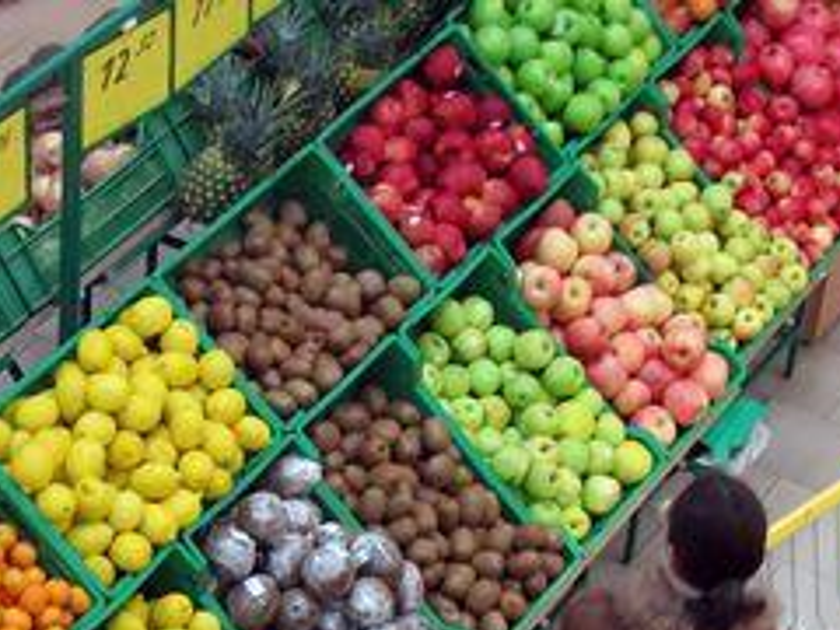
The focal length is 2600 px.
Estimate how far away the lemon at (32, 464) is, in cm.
509.8
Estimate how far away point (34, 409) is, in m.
5.188
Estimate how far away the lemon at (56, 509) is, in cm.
510.5
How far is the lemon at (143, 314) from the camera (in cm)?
544.1
